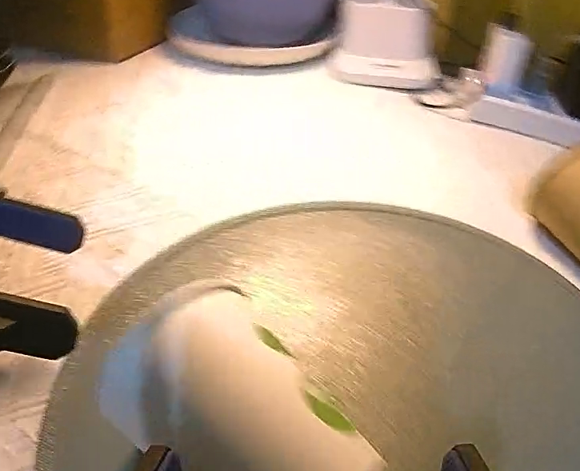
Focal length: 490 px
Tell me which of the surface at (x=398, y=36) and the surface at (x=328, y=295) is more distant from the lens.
the surface at (x=398, y=36)
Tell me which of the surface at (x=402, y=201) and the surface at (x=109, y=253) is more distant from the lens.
the surface at (x=402, y=201)
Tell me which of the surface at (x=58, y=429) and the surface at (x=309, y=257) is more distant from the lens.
the surface at (x=309, y=257)
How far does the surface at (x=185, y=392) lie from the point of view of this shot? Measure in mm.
136 mm
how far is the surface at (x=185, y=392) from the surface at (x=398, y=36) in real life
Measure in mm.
432 mm
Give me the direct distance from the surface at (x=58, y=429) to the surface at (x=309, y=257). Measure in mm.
159 mm
